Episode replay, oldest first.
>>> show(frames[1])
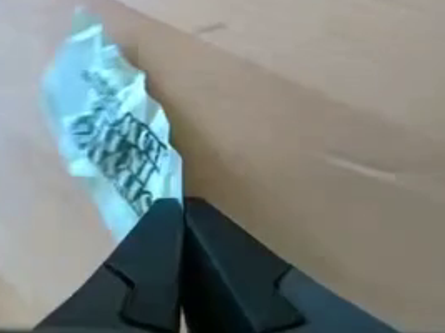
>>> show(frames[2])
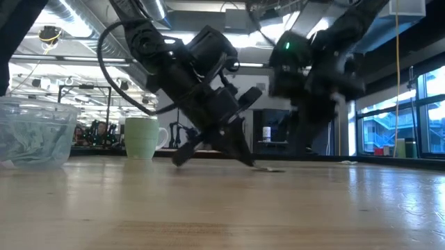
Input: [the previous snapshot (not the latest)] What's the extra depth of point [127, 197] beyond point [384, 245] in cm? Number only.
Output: 2.4
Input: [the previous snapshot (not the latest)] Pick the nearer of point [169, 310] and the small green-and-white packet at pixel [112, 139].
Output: point [169, 310]
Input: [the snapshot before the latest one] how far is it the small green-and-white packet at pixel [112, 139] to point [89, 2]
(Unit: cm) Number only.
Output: 3.6
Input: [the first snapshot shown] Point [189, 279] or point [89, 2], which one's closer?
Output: point [189, 279]
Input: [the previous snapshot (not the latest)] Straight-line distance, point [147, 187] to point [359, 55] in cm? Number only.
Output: 5.2
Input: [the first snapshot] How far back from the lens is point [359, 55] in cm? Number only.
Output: 9.7
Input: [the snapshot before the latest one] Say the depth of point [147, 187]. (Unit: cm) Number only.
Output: 12.0
